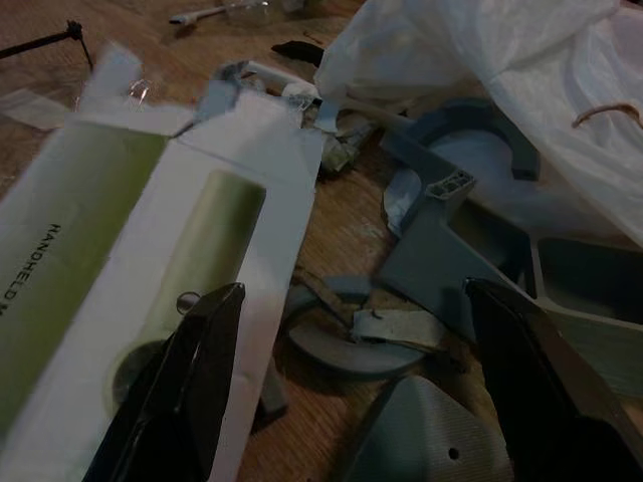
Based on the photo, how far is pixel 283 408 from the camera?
0.111 meters

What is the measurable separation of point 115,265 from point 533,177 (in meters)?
0.141

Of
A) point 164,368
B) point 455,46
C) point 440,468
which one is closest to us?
point 164,368

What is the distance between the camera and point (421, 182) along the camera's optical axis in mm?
150

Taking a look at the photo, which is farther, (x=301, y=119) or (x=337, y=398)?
(x=301, y=119)

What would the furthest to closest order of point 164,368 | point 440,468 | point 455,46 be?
point 455,46 > point 440,468 > point 164,368

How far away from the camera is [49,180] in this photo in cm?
13.5

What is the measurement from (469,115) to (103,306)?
0.146 metres

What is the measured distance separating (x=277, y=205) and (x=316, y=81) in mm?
68

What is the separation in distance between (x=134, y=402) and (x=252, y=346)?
0.048m

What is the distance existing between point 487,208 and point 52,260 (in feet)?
0.457

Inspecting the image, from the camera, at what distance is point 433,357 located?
12.3 cm

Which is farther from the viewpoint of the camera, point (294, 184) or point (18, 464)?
point (294, 184)

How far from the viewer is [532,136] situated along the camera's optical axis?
120mm

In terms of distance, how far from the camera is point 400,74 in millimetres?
165

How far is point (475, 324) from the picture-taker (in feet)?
0.329

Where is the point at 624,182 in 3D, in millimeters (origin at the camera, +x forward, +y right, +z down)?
(106, 79, -14)

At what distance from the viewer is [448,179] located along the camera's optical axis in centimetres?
12.0

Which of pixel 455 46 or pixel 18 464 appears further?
pixel 455 46

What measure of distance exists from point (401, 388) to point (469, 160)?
9.1 centimetres

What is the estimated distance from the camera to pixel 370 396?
12.3cm

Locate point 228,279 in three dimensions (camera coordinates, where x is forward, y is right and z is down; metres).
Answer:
(0.125, -0.029, 0.013)

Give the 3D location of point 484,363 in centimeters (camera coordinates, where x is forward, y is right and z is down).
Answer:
(9.4, 3.8, 2.9)
